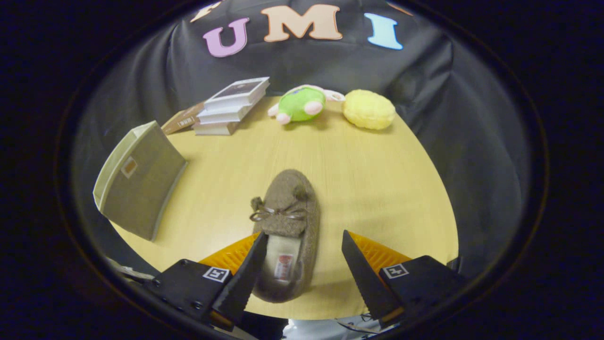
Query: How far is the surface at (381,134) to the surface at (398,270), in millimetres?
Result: It's about 424 mm.
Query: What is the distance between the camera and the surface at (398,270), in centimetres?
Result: It's 6.1 cm away.
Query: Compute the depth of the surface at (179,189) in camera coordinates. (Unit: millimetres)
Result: Looks like 279 mm.
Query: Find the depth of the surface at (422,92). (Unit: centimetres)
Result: That's 48.8 cm.
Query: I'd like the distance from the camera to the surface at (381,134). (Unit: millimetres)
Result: I'd say 396 mm.
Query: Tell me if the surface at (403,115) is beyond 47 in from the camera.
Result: No.
